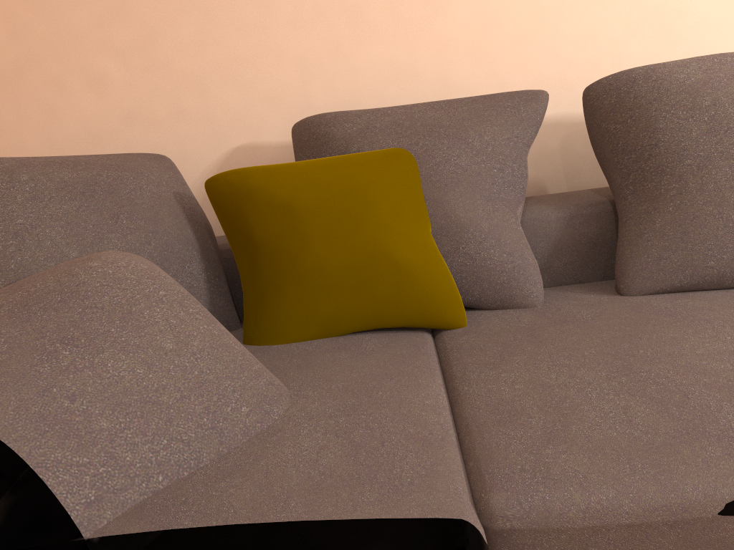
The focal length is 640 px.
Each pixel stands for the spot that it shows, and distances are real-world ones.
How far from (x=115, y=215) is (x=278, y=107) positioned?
2.64 ft

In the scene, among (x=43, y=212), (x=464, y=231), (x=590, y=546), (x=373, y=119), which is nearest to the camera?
(x=590, y=546)

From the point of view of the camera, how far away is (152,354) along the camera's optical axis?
1.05 metres

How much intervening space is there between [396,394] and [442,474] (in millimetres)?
269

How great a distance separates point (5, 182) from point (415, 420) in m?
1.07

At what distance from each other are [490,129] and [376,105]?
537mm

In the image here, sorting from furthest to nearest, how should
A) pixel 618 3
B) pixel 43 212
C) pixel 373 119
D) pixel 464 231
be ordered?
pixel 618 3 → pixel 373 119 → pixel 464 231 → pixel 43 212

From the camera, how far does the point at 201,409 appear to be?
105 centimetres

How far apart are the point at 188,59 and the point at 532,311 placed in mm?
1390

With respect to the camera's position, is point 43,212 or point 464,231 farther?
point 464,231

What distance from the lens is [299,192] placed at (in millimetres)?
1562

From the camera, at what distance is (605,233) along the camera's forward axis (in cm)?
178

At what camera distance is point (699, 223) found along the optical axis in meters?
1.52

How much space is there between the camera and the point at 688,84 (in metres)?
1.58

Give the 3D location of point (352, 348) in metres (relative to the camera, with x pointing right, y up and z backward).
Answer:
(-0.03, -0.17, -1.46)

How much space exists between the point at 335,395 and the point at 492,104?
100cm

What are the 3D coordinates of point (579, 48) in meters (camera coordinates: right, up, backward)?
(0.70, 0.74, -2.08)

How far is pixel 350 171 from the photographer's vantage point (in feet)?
5.31

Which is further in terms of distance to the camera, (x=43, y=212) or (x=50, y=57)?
(x=50, y=57)

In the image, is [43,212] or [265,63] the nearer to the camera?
[43,212]

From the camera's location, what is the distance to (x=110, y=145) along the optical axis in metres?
2.19

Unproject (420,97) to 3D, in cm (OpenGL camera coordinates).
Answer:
(18, 60, -213)

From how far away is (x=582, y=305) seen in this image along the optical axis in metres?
1.57
